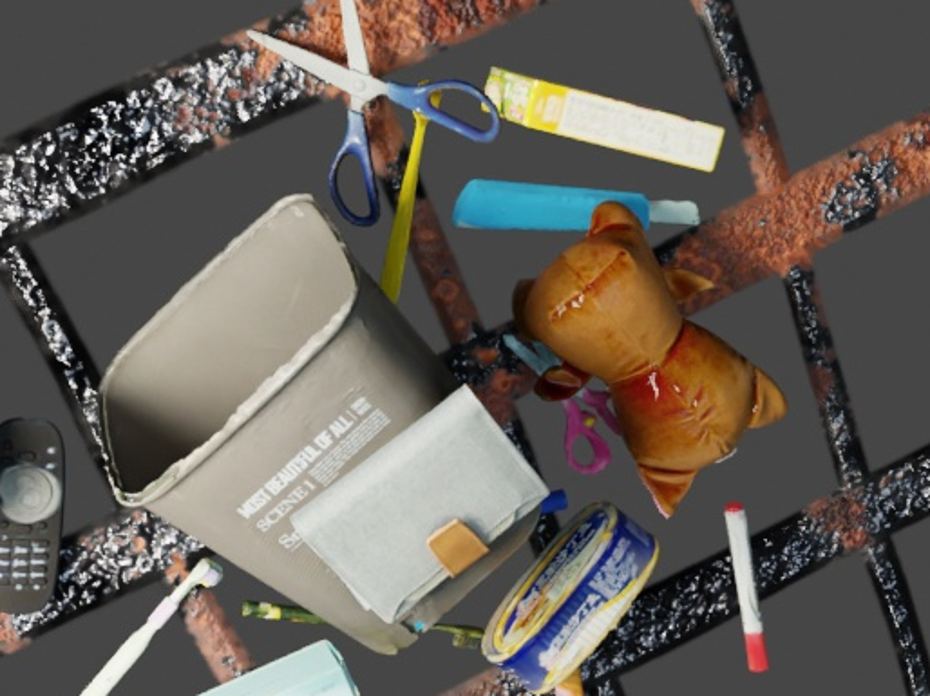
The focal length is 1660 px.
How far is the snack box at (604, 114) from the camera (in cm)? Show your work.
Opposite edges: (483, 91), (720, 153)
True span across the line of sight ≈ 16.1 cm
Span in pixels = sqrt((720 - 483)^2 + (153 - 91)^2) = 245 px
Depth = focal length * true span / span in pixels = 1660 * 16.1 / 245 = 109.1 cm
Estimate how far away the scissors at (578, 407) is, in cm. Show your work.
Opposite edges: (510, 329), (594, 475)
True span across the line of sight ≈ 12.1 cm
Span in pixels = sqrt((594 - 510)^2 + (475 - 329)^2) = 168 px
Depth = focal length * true span / span in pixels = 1660 * 12.1 / 168 = 119.6 cm
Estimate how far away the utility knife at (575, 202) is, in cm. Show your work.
Opposite edges: (454, 202), (699, 216)
True span across the line of sight ≈ 17.0 cm
Span in pixels = sqrt((699 - 454)^2 + (216 - 202)^2) = 245 px
Depth = focal length * true span / span in pixels = 1660 * 17.0 / 245 = 115.2 cm
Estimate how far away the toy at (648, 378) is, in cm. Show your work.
Opposite edges: (547, 264), (734, 452)
True span across the line of sight ≈ 18.3 cm
Span in pixels = sqrt((734 - 547)^2 + (452 - 264)^2) = 265 px
Depth = focal length * true span / span in pixels = 1660 * 18.3 / 265 = 114.6 cm
